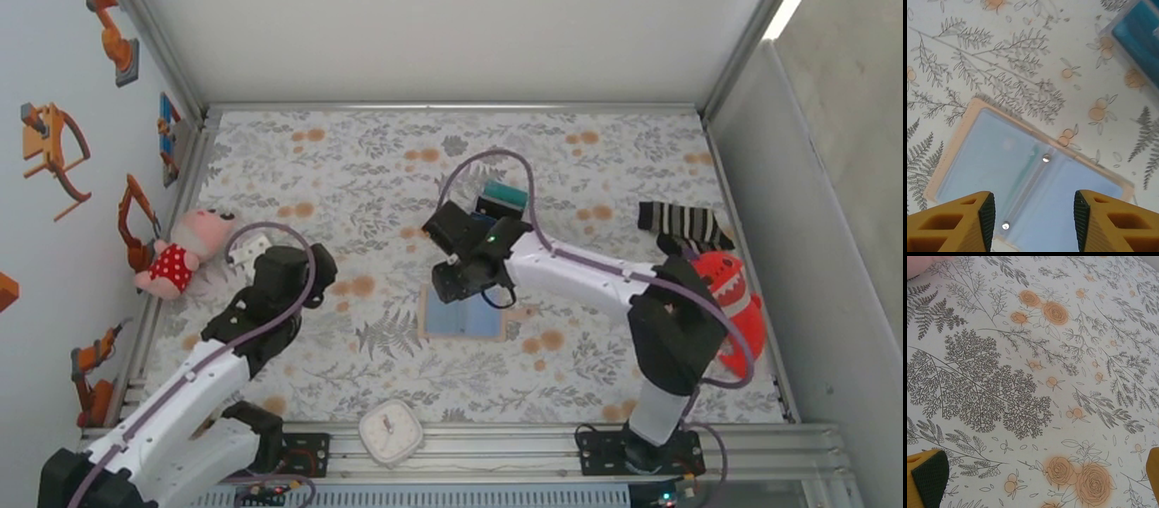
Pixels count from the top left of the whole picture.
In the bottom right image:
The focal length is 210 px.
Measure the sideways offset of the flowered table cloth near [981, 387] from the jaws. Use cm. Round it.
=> Should be 7 centimeters to the left.
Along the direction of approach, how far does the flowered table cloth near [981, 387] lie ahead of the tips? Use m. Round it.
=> Roughly 0.12 meters.
